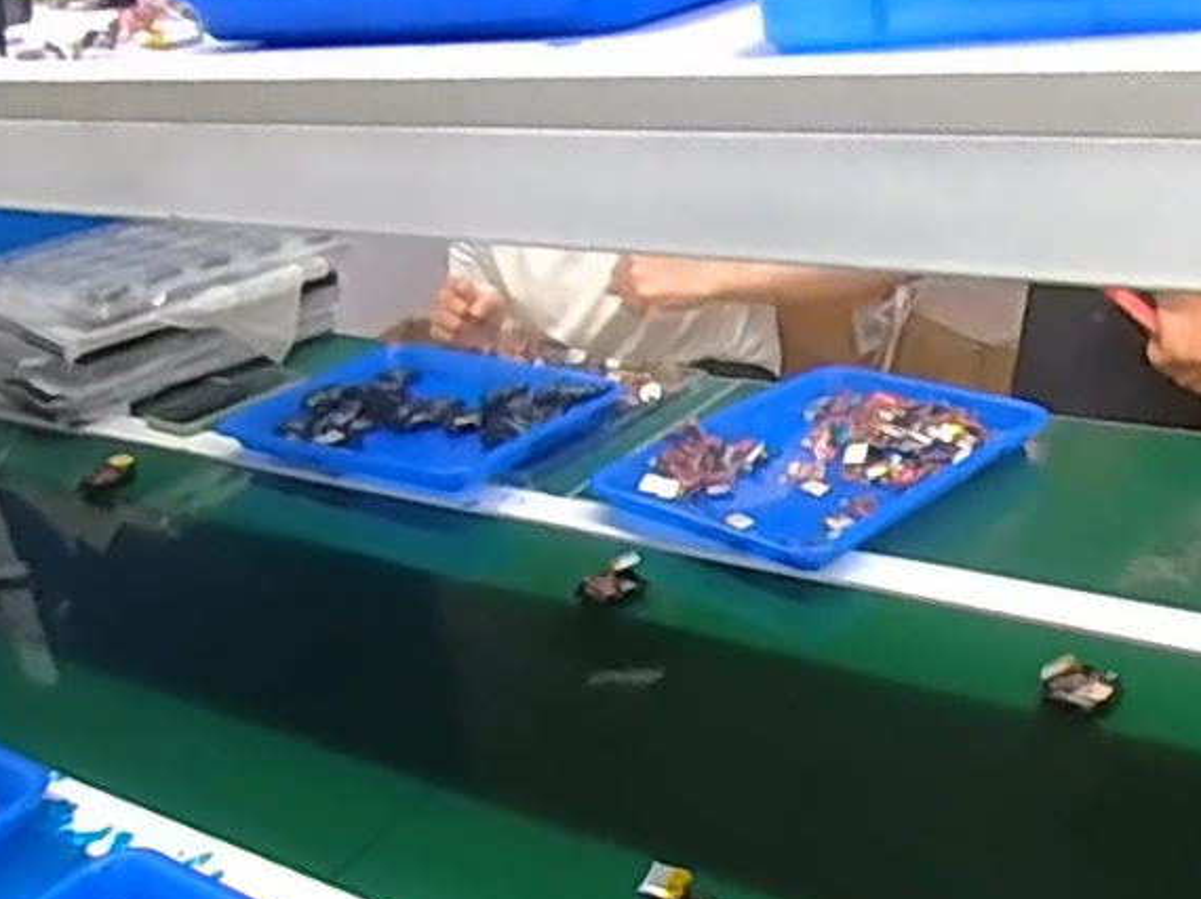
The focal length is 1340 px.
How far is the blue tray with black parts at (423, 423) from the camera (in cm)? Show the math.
Edge pixels: (219, 431), (627, 398)
Real size ≈ 39.3 cm
Size in the image = √((627 − 219)² + (431 − 398)²) = 409 px
Depth = focal length × real size / size in the image = 1340 × 39.3 / 409 = 128.8 cm
